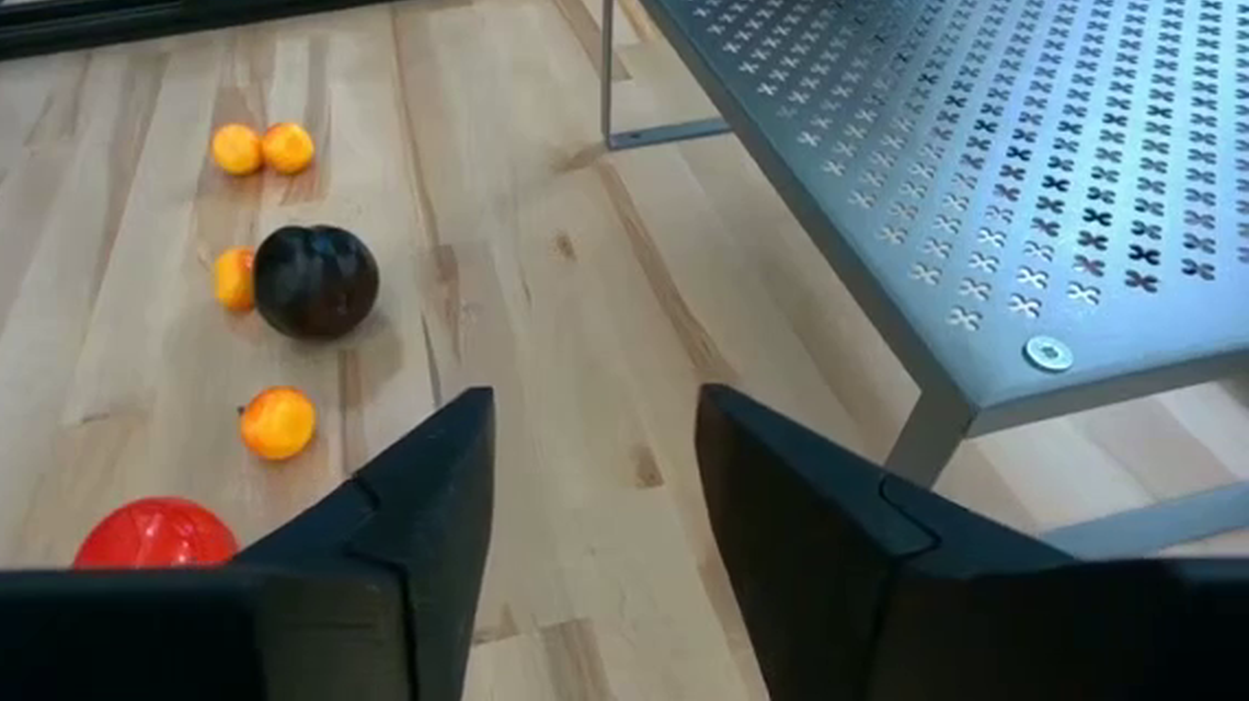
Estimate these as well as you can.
would the small orange fruit at (277, 417) be more than 1.3 centimetres across

Yes.

Which of these two is further from the camera: the red ball, the small orange fruit at (277, 417)?

The small orange fruit.

